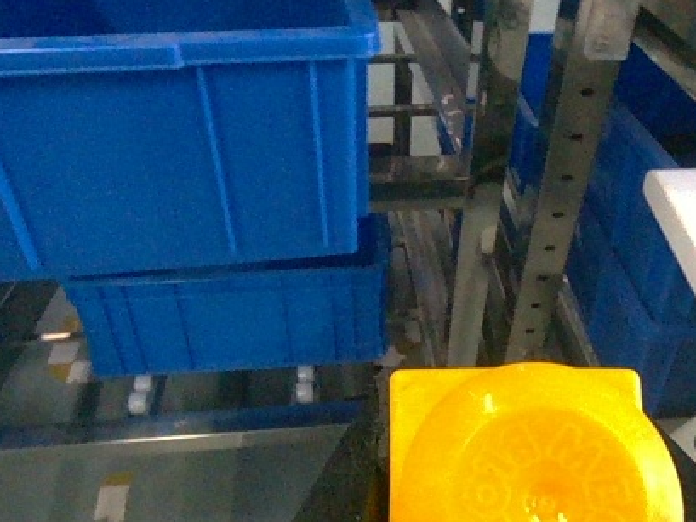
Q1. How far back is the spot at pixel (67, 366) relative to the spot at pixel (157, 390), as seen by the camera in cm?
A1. 35.1cm

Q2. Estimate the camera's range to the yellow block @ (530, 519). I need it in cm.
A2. 6.5cm

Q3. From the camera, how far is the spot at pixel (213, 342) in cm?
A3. 98.8cm

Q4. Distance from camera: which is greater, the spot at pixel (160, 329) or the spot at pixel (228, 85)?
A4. The spot at pixel (160, 329)

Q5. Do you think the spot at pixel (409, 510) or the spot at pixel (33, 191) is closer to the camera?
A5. The spot at pixel (409, 510)

